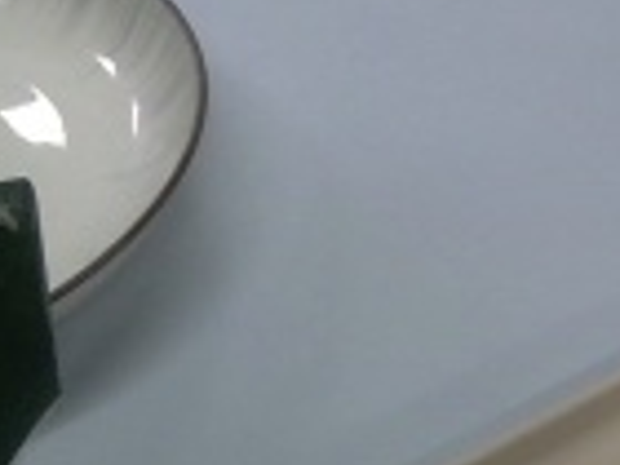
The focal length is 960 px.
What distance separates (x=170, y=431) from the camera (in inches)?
8.83

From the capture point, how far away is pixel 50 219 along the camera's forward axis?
10.16 inches

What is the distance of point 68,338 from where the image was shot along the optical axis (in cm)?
24.1

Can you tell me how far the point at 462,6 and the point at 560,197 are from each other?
9.6 centimetres

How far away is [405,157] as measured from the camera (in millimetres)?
286

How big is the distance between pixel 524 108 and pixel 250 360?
0.126 m

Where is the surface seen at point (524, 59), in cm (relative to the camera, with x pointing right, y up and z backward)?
(7.3, 5.9, -31.9)

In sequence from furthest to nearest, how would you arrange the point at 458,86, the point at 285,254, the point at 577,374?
the point at 458,86 > the point at 285,254 > the point at 577,374

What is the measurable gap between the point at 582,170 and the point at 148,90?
0.425ft

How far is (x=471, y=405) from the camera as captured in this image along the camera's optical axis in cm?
23.0

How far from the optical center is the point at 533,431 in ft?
0.686

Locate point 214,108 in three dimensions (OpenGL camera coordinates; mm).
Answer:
(-28, 38, -297)

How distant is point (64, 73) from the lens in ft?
0.962

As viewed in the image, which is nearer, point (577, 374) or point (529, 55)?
point (577, 374)

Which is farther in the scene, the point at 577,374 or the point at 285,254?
the point at 285,254

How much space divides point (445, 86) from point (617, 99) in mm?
58

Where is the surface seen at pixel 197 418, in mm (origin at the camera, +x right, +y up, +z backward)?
(-25, -42, -227)

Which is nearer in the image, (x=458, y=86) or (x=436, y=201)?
(x=436, y=201)

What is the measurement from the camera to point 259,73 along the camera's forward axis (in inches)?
12.17

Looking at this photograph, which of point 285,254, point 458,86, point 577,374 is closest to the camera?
point 577,374

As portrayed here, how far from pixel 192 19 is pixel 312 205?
0.094 metres

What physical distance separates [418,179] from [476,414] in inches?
3.06

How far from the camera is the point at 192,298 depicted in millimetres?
249
